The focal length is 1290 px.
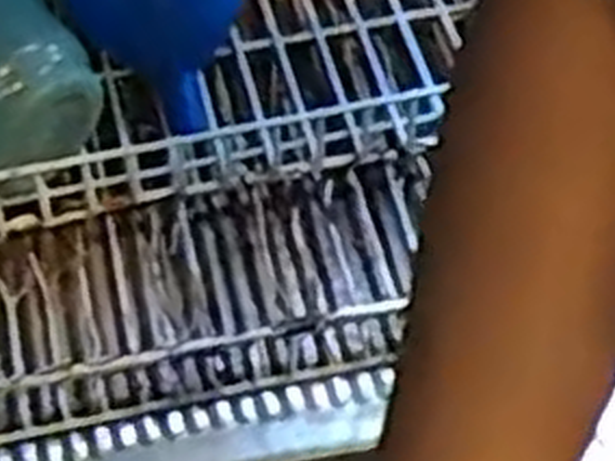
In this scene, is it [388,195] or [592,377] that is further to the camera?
[388,195]

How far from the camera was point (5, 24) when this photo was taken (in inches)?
25.88

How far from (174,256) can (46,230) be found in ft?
0.237

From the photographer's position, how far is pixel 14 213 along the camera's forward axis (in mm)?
702

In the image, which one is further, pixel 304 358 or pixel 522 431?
pixel 304 358

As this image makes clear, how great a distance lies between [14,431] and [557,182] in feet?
1.217

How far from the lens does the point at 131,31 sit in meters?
0.718

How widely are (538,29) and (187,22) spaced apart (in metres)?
0.387

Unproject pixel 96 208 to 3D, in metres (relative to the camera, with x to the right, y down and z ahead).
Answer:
(-0.117, -0.012, 0.709)

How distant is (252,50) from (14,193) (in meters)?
0.168

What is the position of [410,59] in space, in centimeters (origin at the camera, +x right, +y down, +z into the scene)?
(6.2, -10.3, 78.3)

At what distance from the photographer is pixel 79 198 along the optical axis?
2.320 ft

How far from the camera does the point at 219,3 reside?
2.407ft

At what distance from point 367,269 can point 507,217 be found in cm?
33.2

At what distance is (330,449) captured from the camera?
2.137 feet

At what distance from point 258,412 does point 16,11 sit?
9.55 inches

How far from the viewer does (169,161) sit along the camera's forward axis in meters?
0.712

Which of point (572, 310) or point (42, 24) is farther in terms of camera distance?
point (42, 24)

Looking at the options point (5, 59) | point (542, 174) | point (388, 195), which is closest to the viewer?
point (542, 174)

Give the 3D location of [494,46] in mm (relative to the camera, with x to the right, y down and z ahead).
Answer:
(56, -55, 385)

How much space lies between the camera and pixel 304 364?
66.7 centimetres

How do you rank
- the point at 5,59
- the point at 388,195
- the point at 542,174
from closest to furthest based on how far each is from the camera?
the point at 542,174, the point at 5,59, the point at 388,195

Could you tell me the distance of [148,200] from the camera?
0.713 meters
